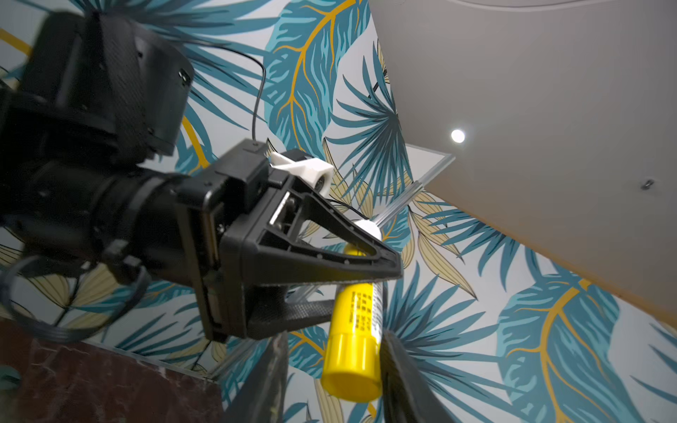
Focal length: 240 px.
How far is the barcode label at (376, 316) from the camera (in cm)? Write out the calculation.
Actual size ≈ 2.9 cm
Opposite edges: (376, 341), (378, 282)
Size in the image = √((378 - 376)² + (341 - 282)²) = 59 px
Distance from the camera = focal length · actual size / size in the image = 240 · 2.9 / 59 = 11.8 cm
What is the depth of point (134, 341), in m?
0.62
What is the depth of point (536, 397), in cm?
47.9
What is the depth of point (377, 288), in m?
0.12
